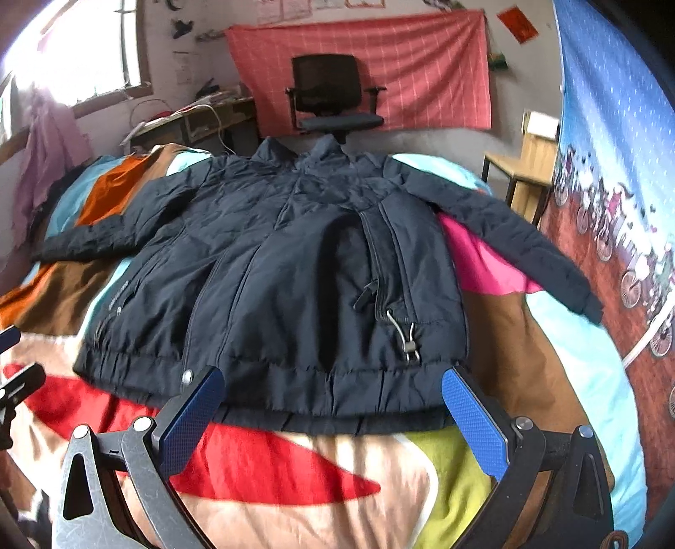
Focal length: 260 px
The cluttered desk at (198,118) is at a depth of 34.9 in.
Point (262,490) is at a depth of 6.6 in.
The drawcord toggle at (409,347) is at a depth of 8.6 in.
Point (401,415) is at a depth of 7.8 in.
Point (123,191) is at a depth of 23.2 in.
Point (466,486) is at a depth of 6.4 in.
